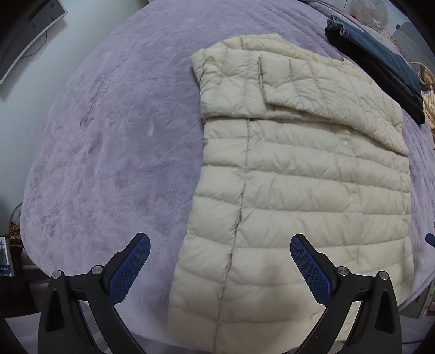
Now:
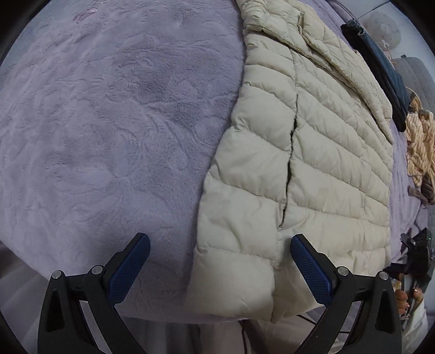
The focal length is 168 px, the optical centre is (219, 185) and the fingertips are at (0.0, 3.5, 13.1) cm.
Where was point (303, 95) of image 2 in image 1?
[252, 181]
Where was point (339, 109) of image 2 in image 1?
[307, 170]
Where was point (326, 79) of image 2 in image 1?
[291, 136]
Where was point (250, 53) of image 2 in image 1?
[203, 151]
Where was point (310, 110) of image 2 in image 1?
[260, 194]
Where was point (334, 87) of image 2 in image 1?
[304, 140]
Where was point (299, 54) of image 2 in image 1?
[257, 120]
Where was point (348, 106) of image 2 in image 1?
[327, 153]
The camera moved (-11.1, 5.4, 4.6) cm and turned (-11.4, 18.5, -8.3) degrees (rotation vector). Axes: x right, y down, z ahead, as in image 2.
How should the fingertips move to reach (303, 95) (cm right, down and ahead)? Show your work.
Same point in image 1: (252, 181)
Lens distortion: too large to triangulate
Depth ~ 14.7 cm
Right of the camera ~ 9.2 cm
Down from the camera ~ -9.8 cm
From the fingertips = (right, down, depth) - fingertips = (9.2, -9.8, 14.7) - (0.0, 3.5, 13.1) = (9.2, -13.3, 1.6) cm
Between the fingers? no
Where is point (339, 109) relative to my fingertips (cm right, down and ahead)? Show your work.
Same point in image 1: (307, 170)
Lens distortion: too large to triangulate
Depth ~ 16.9 cm
Right of the camera ~ 16.6 cm
Down from the camera ~ -10.5 cm
From the fingertips = (right, down, depth) - fingertips = (16.6, -10.5, 16.9) - (0.0, 3.5, 13.1) = (16.6, -14.0, 3.8) cm
Between the fingers? no
